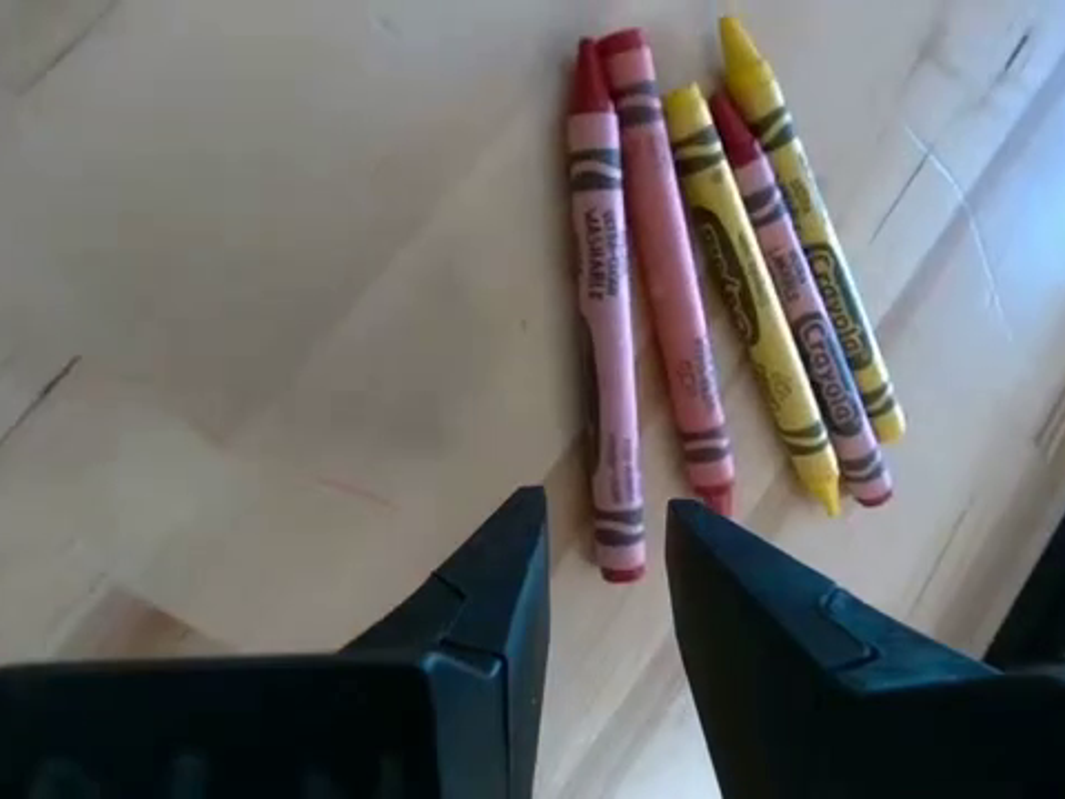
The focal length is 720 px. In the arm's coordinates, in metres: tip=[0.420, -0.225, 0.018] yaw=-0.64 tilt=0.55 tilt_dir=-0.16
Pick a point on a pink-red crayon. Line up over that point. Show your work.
Pink-red crayon: at (817, 342)
Where the gripper would land: (560, 493)
Offset right in the picture ~ 0.052 m
Offset up in the picture ~ 0.027 m
Picture right, in the arm's axes = (cos(yaw), sin(yaw)) = (cos(-0.64), sin(-0.64)) = (0.802, -0.597)
Picture up, in the arm's axes = (-sin(yaw), cos(yaw)) = (0.597, 0.802)
Move = offset right * picture right + offset up * picture up = 0.052 * (0.802, -0.597) + 0.027 * (0.597, 0.802) = (0.058, -0.009) m
New position = tip + move = (0.420, -0.225) + (0.058, -0.009) = (0.478, -0.234) m
Distance to move = sqrt(0.058**2 + (-0.009)**2) = 0.059 m
Lined up before the move (within 0.02 m)? 0.059 >= 0.02, so no
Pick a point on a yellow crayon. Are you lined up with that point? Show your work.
Yellow crayon: at (724, 231)
Where the gripper would land: (560, 493)
Offset right in the picture ~ 0.029 m
Offset up in the picture ~ 0.046 m
Picture right, in the arm's axes = (cos(yaw), sin(yaw)) = (cos(-0.64), sin(-0.64)) = (0.802, -0.597)
Picture up, in the arm's axes = (-sin(yaw), cos(yaw)) = (0.597, 0.802)
Move = offset right * picture right + offset up * picture up = 0.029 * (0.802, -0.597) + 0.046 * (0.597, 0.802) = (0.051, 0.020) m
New position = tip + move = (0.420, -0.225) + (0.051, 0.020) = (0.471, -0.205) m
Distance to move = sqrt(0.051**2 + 0.020**2) = 0.055 m
Lined up (within 0.02 m)? 0.055 >= 0.02, so no
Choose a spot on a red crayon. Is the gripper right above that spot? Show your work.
Red crayon: at (595, 158)
Where the gripper would land: (560, 493)
Offset right in the picture ~ 0.003 m
Offset up in the picture ~ 0.057 m
Picture right, in the arm's axes = (cos(yaw), sin(yaw)) = (cos(-0.64), sin(-0.64)) = (0.802, -0.597)
Picture up, in the arm's axes = (-sin(yaw), cos(yaw)) = (0.597, 0.802)
Move = offset right * picture right + offset up * picture up = 0.003 * (0.802, -0.597) + 0.057 * (0.597, 0.802) = (0.036, 0.044) m
New position = tip + move = (0.420, -0.225) + (0.036, 0.044) = (0.456, -0.181) m
Distance to move = sqrt(0.036**2 + 0.044**2) = 0.057 m
Lined up (within 0.02 m)? 0.057 >= 0.02, so no
